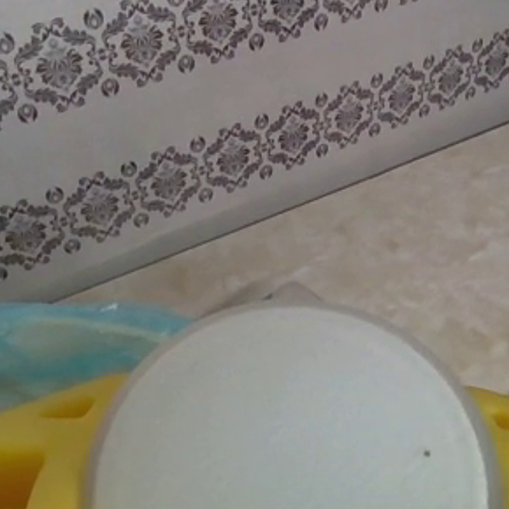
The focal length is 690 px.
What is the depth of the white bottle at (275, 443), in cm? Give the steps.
Actual size ≈ 3.8 cm
Edges: (95, 443), (490, 443)
Size in pixels = 490 - 95 = 395 px
Distance from the camera = focal length * actual size / size in pixels = 690 * 3.8 / 395 = 6.6 cm
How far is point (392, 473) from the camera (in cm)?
6.3
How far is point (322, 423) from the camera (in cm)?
6.6
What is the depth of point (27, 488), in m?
0.07
